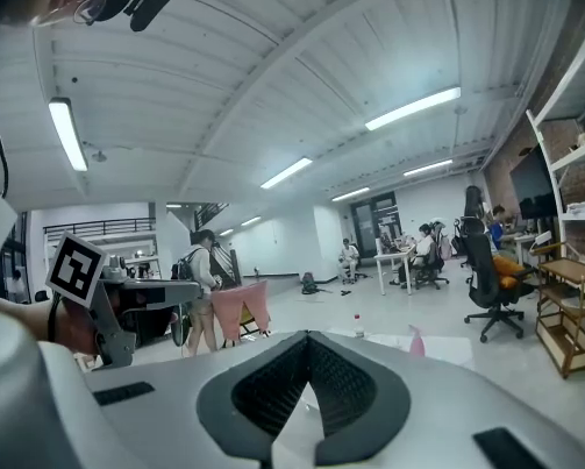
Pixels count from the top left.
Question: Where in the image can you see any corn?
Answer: not in view

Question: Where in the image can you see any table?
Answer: (446, 353)

